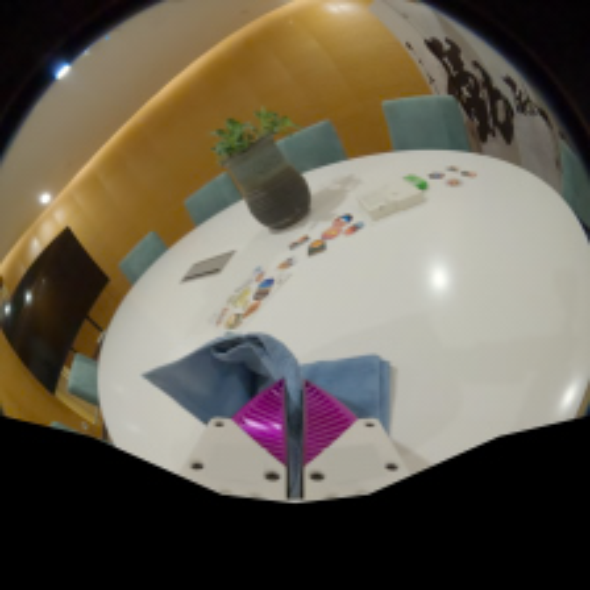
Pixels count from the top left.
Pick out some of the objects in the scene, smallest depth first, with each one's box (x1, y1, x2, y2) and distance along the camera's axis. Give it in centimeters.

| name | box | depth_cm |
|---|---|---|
| white box | [358, 179, 427, 221] | 48.7 |
| green plastic object | [403, 174, 429, 190] | 50.7 |
| colorful sticker | [308, 240, 327, 255] | 54.8 |
| green potted plant | [213, 108, 311, 229] | 60.5 |
| dark plant pot | [224, 134, 311, 229] | 60.6 |
| teal chair | [277, 121, 348, 174] | 127.5 |
| teal chair | [184, 174, 242, 224] | 165.0 |
| teal chair | [119, 232, 166, 284] | 173.2 |

